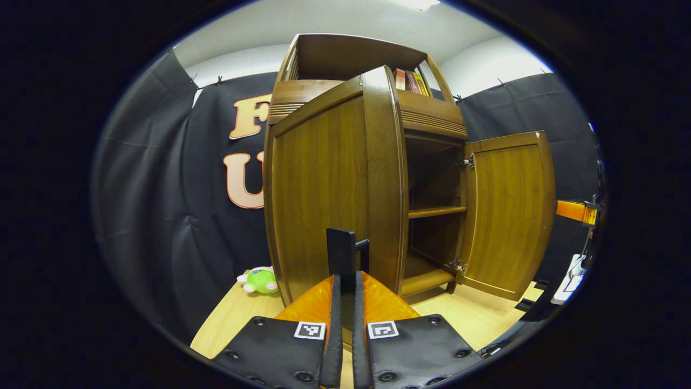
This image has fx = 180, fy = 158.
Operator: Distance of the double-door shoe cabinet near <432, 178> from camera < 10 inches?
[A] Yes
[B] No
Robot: B
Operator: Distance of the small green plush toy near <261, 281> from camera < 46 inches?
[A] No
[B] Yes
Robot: B
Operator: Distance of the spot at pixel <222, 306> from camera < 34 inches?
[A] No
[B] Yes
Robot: B
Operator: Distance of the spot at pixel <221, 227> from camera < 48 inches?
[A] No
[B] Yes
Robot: B
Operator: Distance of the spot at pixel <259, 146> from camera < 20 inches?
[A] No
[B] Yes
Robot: A
